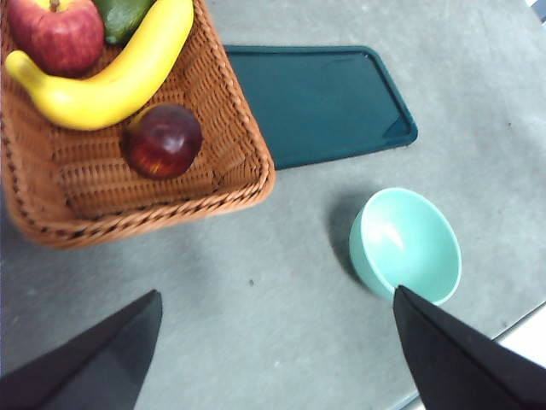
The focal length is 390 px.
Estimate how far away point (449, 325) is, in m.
0.094
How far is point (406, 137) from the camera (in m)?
0.521
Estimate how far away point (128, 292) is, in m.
0.310
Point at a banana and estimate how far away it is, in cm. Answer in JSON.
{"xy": [119, 72], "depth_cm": 32.9}
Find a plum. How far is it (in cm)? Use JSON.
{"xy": [162, 139], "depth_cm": 30.2}
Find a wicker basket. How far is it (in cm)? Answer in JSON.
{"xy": [235, 184], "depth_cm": 35.1}
